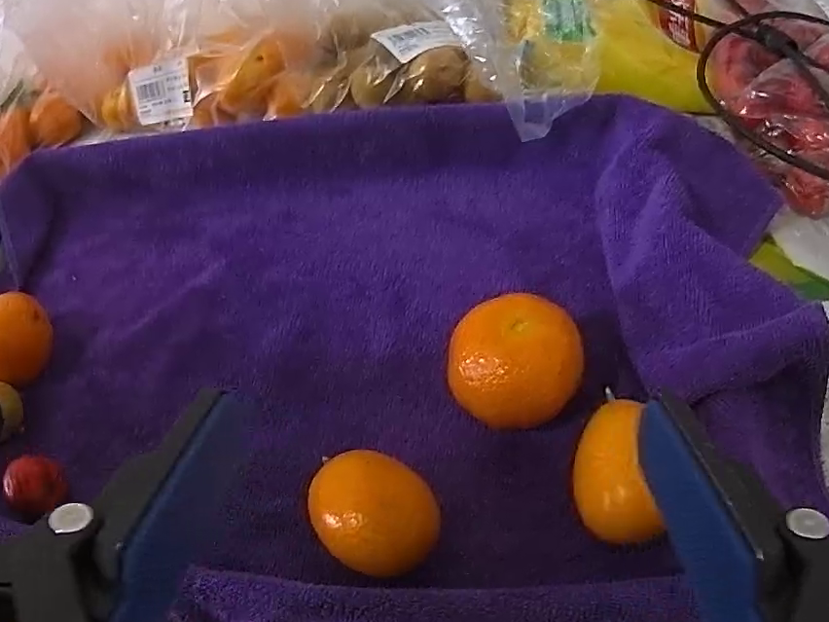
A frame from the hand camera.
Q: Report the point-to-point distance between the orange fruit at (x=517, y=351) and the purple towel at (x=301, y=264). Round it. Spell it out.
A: Eleven centimetres
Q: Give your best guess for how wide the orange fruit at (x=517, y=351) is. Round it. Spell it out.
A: Four centimetres
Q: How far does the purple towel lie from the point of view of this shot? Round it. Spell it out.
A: Twenty-four centimetres
